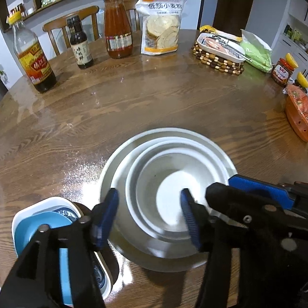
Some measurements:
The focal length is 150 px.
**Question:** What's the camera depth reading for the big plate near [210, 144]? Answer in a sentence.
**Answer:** Along the camera's viewing axis, the big plate near [210, 144] is 14.4 cm out.

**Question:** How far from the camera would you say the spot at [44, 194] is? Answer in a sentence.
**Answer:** In this image, the depth of the spot at [44, 194] is roughly 16.9 cm.

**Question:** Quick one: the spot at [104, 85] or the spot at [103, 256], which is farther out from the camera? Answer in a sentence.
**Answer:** Comparing how far the spot at [103, 256] and the spot at [104, 85] are from the camera, the farther is the spot at [104, 85].

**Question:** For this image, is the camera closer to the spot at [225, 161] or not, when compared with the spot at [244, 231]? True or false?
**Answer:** False.

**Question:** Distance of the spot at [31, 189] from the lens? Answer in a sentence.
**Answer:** The distance between the lens and the spot at [31, 189] is 17.0 cm.

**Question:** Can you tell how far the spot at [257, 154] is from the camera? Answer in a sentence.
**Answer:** The z-distance from the camera to the spot at [257, 154] is 20.4 cm.

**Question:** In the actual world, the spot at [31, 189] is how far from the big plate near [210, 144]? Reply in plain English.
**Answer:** Straight-line distance, the spot at [31, 189] to the big plate near [210, 144]: 27.1 cm.

